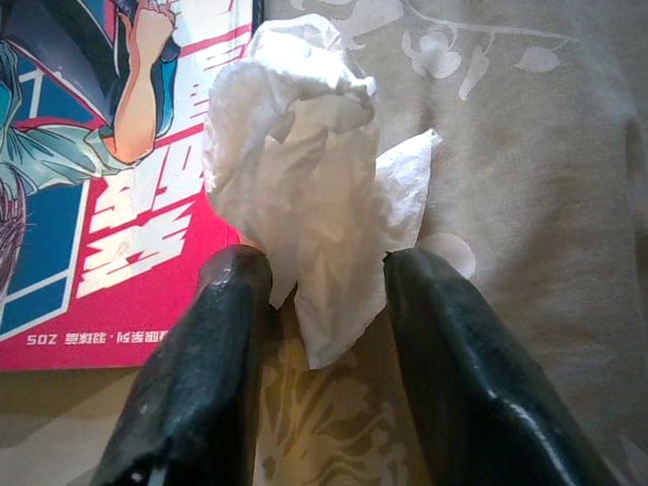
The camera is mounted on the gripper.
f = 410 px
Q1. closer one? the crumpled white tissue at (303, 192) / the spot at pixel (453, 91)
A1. the crumpled white tissue at (303, 192)

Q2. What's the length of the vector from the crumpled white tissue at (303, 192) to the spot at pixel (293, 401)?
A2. 6.1 centimeters

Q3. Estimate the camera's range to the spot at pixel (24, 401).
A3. 12.3 centimeters

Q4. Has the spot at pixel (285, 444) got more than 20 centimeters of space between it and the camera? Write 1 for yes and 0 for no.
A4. 0

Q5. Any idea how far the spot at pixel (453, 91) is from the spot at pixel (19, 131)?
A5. 14.1 centimeters

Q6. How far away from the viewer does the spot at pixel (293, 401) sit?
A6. 11.5 centimeters

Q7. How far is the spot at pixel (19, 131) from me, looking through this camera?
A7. 12.8 centimeters

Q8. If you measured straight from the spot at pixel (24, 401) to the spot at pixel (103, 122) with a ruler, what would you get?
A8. 8.9 centimeters

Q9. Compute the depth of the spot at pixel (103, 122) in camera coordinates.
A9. 13.0 centimeters

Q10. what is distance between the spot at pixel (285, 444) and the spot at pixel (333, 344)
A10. 3.1 centimeters

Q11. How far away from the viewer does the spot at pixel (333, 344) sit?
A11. 11.6 centimeters

